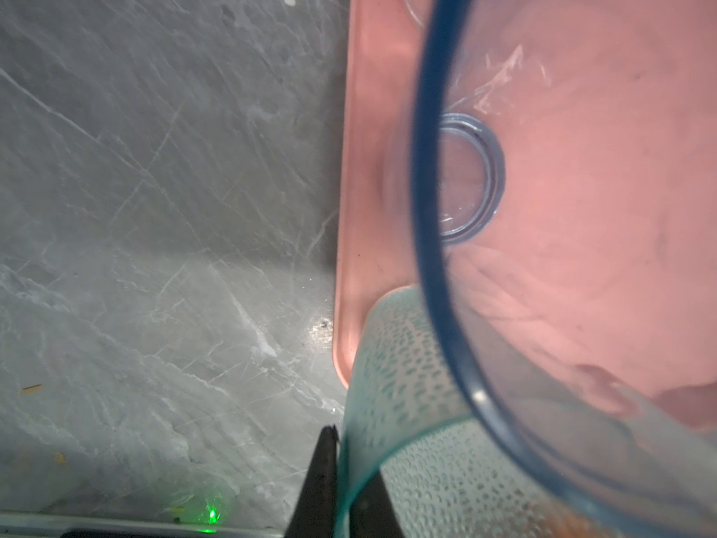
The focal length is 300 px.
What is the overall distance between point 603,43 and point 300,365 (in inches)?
8.75

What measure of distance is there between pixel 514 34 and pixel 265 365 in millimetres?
211

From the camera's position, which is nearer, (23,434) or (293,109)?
(293,109)

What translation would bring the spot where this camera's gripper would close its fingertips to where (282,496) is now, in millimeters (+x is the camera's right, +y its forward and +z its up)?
(-50, 113, -98)

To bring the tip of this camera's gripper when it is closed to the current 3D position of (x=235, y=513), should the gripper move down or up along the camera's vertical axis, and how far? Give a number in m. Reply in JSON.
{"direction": "down", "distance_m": 0.112}

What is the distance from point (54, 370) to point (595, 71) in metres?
0.341

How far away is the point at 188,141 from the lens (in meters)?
0.155

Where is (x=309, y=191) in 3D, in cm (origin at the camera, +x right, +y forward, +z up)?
(-2.7, 16.2, 3.9)

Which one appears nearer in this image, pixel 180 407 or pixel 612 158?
pixel 612 158

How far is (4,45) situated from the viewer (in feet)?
0.468

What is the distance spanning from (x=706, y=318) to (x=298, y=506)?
0.241 m

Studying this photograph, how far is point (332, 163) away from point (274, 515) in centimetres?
22.7

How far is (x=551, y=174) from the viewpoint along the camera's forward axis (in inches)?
6.31

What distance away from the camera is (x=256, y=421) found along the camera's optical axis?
0.634 feet

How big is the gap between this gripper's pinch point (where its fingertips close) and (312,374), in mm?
96

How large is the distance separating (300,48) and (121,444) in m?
0.251

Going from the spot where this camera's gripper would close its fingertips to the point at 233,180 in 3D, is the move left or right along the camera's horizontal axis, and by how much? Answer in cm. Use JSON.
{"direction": "left", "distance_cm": 6.4}

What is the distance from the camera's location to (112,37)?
0.144 metres

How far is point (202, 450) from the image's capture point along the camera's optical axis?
19.7cm

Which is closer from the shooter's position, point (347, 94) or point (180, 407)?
point (347, 94)

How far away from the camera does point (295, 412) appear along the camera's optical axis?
0.193 metres

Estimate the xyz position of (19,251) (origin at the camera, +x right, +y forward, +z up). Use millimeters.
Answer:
(-193, 165, 9)

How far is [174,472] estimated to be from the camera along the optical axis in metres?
0.201

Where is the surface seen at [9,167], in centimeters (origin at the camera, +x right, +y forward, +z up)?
(-18.7, 15.5, 5.1)

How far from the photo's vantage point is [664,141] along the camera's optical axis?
158 millimetres
